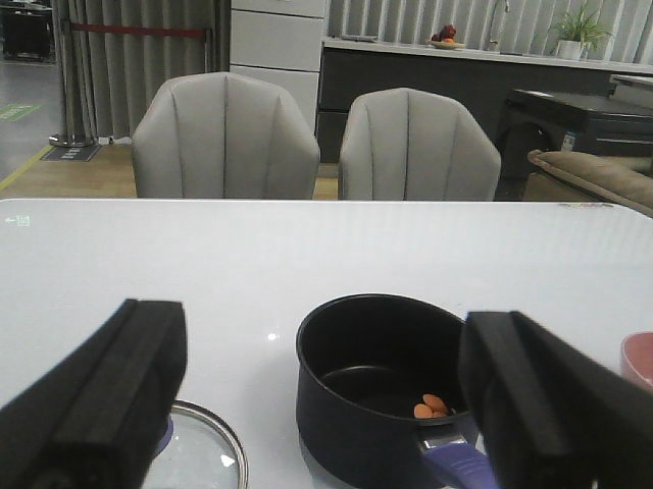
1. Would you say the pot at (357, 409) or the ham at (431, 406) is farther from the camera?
ham
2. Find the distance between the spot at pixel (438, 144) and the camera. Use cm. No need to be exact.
146
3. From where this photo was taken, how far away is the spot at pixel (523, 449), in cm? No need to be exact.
8
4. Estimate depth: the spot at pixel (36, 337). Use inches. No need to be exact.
21
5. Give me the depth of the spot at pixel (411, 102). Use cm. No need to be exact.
147
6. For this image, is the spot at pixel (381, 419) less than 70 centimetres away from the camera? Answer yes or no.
yes
